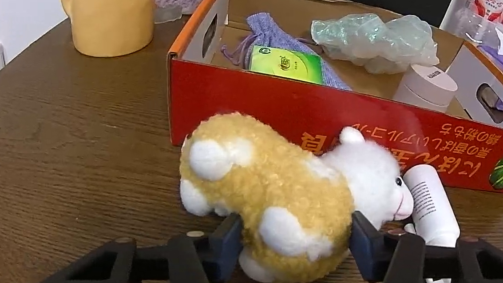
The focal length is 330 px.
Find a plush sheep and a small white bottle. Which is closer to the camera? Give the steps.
Plush sheep: pixel (296, 200), depth ≈ 13.6 cm
Small white bottle: pixel (434, 222), depth ≈ 19.4 cm
Depths: 13.6 < 19.4
Closer to the camera: plush sheep
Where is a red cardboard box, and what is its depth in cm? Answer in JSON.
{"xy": [466, 144], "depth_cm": 22.7}
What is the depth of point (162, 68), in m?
0.294
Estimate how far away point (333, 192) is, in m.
0.144
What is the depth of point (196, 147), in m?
0.149
